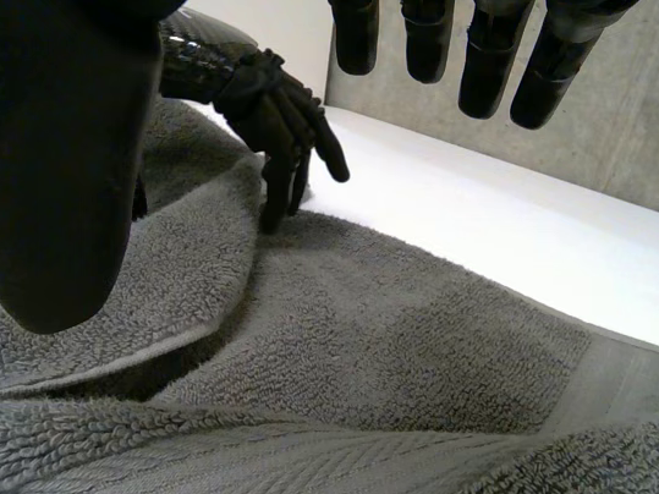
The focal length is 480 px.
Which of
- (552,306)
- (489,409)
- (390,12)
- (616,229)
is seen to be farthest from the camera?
(390,12)

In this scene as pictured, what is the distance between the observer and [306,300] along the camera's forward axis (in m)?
0.25

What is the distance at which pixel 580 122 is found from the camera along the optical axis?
0.63 meters

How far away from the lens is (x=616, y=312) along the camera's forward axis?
0.32 m

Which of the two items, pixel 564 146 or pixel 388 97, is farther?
pixel 388 97

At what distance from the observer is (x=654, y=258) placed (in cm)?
42.7

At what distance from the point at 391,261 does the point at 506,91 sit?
51.2 cm

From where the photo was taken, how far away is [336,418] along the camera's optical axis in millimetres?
190

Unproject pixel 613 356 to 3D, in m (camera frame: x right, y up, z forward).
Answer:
(0.150, -0.058, 0.251)

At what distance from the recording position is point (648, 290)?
36.1 cm

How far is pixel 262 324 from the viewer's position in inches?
9.06

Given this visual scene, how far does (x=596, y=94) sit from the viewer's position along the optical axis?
611 mm

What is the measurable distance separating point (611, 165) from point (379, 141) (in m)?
0.31

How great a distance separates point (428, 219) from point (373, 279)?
0.540ft

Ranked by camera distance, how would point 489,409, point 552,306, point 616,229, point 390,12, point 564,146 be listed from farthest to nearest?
point 390,12 → point 564,146 → point 616,229 → point 552,306 → point 489,409

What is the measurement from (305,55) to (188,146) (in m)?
0.65

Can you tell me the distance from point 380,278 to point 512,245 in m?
0.17

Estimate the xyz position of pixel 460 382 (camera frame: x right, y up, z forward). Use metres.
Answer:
(0.059, -0.061, 0.217)

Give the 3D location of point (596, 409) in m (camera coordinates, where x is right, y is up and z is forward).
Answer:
(0.120, -0.073, 0.213)

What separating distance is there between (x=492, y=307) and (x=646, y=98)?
1.517 ft

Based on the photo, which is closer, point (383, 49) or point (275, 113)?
point (275, 113)

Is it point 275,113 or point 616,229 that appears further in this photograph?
point 616,229

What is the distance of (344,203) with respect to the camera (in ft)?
1.45
